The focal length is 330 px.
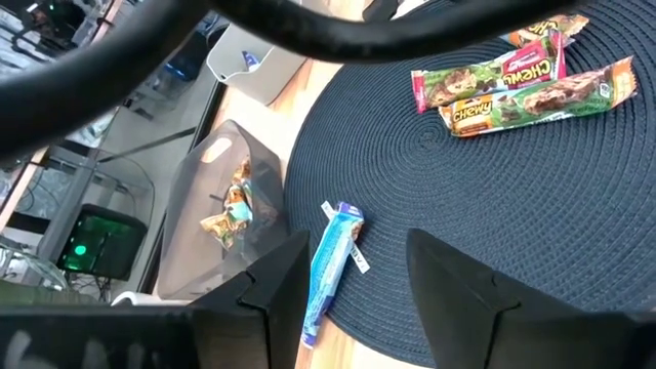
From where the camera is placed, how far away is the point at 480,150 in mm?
281

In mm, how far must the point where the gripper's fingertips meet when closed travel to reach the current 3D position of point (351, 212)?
214

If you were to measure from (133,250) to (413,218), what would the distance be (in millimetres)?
2764

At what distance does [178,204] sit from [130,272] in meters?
2.546

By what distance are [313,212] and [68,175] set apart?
3109 millimetres

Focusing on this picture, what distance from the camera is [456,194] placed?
0.917 feet

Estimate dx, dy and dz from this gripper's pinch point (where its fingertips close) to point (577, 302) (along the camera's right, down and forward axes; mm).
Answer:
(144, 52, 94)

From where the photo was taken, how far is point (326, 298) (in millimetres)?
306

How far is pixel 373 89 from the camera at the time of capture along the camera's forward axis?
392 mm

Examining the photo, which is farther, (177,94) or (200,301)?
(177,94)

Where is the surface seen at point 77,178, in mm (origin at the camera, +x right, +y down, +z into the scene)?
(-1966, -70, 2554)

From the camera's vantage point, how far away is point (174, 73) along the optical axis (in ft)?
10.424

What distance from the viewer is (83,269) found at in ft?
7.595

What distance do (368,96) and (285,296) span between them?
35.2 cm

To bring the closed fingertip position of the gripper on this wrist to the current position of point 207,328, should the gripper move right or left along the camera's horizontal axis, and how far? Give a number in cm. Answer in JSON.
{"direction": "left", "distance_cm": 2.4}

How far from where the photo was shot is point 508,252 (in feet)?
0.783

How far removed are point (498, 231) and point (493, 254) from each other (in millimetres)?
18

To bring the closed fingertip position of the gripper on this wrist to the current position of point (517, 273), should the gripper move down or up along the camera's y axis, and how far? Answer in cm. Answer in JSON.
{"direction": "down", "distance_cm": 4.0}

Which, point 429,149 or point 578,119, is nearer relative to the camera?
point 578,119

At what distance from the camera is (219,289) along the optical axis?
67 millimetres

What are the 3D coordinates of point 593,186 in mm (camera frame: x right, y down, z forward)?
(178, -1, 221)

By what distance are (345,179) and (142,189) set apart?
311.0cm

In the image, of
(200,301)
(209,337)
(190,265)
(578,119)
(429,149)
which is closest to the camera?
(209,337)

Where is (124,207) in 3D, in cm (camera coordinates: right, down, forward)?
(-180.3, 17.2, 288.9)

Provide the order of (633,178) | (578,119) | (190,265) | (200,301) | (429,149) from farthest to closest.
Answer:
(190,265) → (429,149) → (578,119) → (633,178) → (200,301)

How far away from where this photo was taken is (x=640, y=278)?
7.52 inches

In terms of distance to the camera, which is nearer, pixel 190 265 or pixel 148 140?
pixel 190 265
